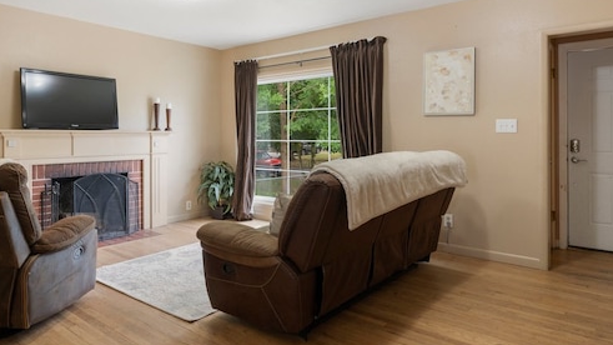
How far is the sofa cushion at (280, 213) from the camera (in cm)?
235.7
